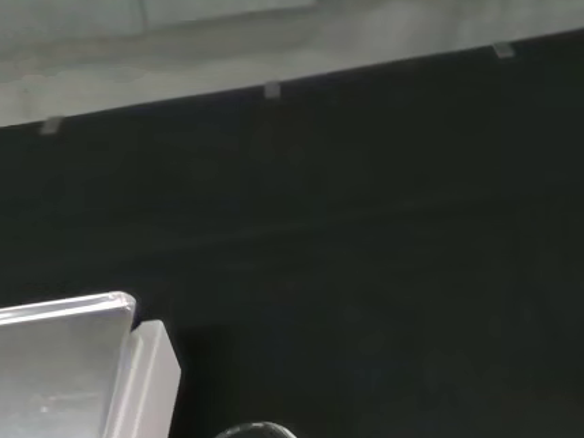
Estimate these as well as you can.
Query: How far is it from the scale at (x=14, y=435) over to pixel (x=101, y=284), in cm? Round it.
Result: 24 cm
Query: Is the gap between the camera and the scale at (x=14, y=435) smaller than 20 cm?
Result: no
Query: Report the depth difference of pixel (x=192, y=259) with respect to pixel (x=320, y=426). Use cm. Round it.
Result: 18 cm
